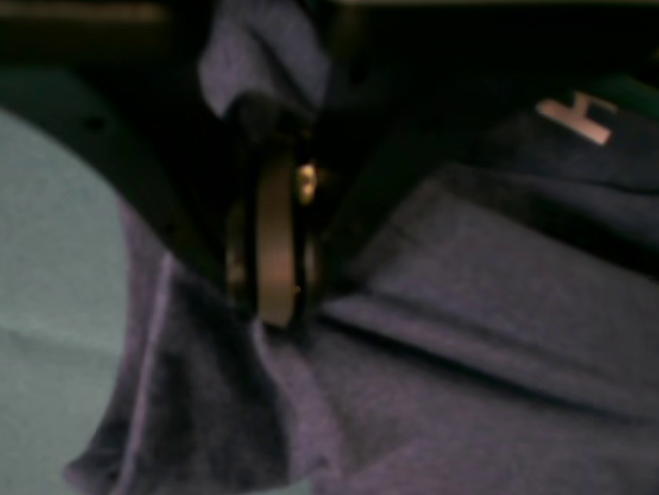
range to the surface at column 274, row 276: 95mm.
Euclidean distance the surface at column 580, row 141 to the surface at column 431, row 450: 138mm.
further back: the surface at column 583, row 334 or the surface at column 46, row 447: The surface at column 583, row 334.
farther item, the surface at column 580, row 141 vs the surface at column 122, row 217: The surface at column 580, row 141.
